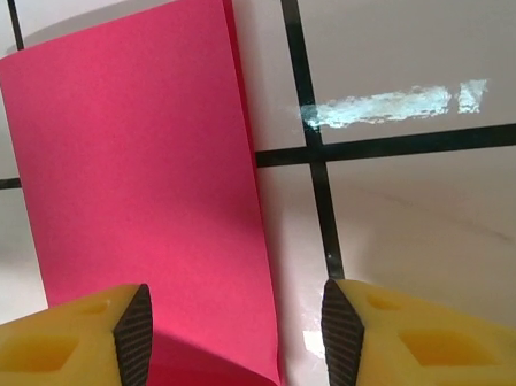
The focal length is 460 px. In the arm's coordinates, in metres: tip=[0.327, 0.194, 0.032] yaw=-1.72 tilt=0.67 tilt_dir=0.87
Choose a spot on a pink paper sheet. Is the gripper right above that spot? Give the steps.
Pink paper sheet: at (126, 107)
Spot straight below the gripper: (284, 269)
Gap right in the picture ~ -0.046 m
Gap up in the picture ~ 0.039 m
Picture right, in the arm's axes = (cos(yaw), sin(yaw)) = (cos(-1.72), sin(-1.72)) = (-0.149, -0.989)
Picture up, in the arm's axes = (-sin(yaw), cos(yaw)) = (0.989, -0.149)
Move = gap right * picture right + gap up * picture up = -0.046 * (-0.149, -0.989) + 0.039 * (0.989, -0.149) = (0.045, 0.040) m
Target = tip + move = (0.327, 0.194) + (0.045, 0.040) = (0.372, 0.234) m
Distance to move = sqrt(0.045**2 + 0.040**2) = 0.060 m
Lined up (within 0.02 m)? 0.060 >= 0.02, so no
